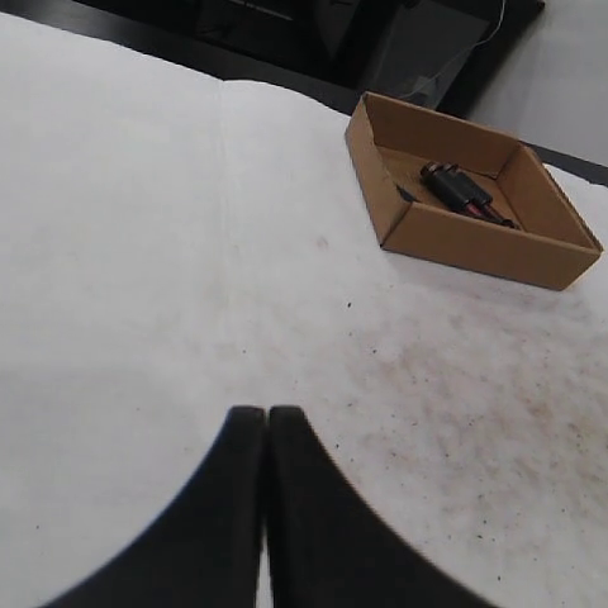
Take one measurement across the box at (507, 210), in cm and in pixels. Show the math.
True size ≈ 17.9 cm
Edges: (354, 163), (592, 236)
Size in the image = √((592 - 354)² + (236 - 163)²) = 249 px
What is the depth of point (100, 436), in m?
0.247
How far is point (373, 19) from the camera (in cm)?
211.4
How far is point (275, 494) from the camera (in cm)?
9.8
